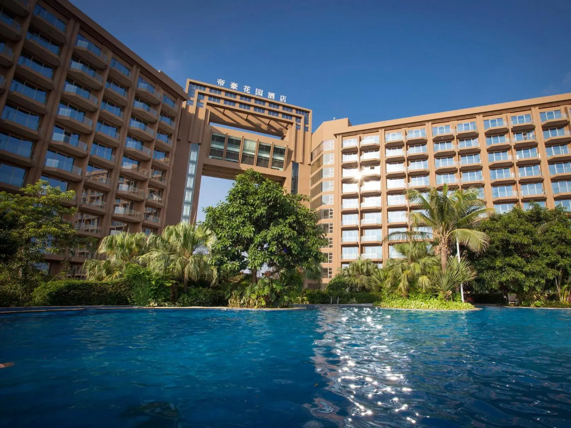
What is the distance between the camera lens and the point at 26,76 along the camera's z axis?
3069 centimetres

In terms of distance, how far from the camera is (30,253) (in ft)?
52.1

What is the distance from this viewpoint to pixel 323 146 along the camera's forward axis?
5594cm

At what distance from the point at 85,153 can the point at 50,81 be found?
730cm

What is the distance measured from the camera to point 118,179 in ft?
125

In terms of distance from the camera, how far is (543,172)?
43.6 metres

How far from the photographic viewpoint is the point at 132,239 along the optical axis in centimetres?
2195

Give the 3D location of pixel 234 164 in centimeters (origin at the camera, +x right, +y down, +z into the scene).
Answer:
(-811, -780, 5159)

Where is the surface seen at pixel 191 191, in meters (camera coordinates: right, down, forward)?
(-14.04, -3.39, 48.56)

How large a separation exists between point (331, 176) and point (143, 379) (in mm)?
51029

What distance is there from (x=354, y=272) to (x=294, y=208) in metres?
17.5

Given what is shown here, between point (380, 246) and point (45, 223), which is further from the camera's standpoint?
point (380, 246)

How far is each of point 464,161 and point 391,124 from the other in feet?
40.0

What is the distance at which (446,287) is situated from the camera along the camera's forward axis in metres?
20.8

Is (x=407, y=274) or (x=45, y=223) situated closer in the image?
(x=45, y=223)

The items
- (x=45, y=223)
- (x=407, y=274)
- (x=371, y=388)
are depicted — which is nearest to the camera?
(x=371, y=388)

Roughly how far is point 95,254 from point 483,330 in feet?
109

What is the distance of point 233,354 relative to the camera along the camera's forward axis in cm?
659

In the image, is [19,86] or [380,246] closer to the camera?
[19,86]

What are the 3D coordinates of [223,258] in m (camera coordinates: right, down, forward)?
(-3.65, 2.64, 19.17)

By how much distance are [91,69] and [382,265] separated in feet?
144

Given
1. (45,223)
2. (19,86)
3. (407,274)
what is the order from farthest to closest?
(19,86)
(407,274)
(45,223)

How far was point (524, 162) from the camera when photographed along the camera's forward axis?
44844 mm
